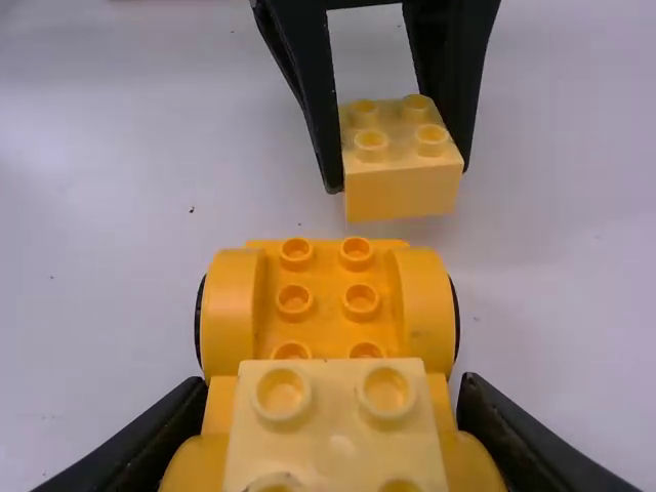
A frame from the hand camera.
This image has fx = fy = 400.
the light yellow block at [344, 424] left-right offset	Right 0.002 m.
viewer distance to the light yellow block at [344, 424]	0.063 m.
